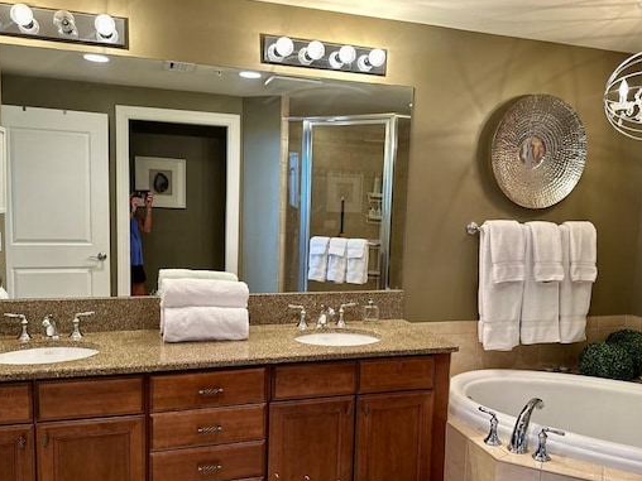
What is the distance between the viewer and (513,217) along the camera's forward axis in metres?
3.00

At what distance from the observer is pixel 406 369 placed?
2.30 m

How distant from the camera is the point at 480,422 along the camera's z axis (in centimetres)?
232

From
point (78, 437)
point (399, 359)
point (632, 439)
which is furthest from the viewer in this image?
point (632, 439)

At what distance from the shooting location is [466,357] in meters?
2.99

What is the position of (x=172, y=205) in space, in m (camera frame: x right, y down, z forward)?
(-0.67, -0.16, 2.49)

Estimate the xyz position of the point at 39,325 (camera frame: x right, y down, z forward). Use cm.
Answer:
(-119, 36, 231)

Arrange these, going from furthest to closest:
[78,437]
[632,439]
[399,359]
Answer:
1. [632,439]
2. [399,359]
3. [78,437]

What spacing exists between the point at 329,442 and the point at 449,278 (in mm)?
1144

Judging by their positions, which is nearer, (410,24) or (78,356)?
(78,356)

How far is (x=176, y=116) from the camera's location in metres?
2.47

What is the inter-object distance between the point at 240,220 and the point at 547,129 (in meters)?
1.74

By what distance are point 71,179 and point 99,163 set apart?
5.3 inches

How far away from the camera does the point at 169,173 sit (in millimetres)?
2478

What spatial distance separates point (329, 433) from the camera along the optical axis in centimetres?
223

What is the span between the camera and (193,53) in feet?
8.01

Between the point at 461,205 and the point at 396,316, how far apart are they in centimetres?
69

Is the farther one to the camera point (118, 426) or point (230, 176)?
point (230, 176)

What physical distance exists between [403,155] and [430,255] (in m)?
0.54

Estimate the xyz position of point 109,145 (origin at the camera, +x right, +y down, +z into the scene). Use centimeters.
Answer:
(-92, -41, 240)

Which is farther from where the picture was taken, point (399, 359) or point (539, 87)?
point (539, 87)

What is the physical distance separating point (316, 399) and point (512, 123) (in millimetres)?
1783

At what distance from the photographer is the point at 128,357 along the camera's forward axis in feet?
6.61
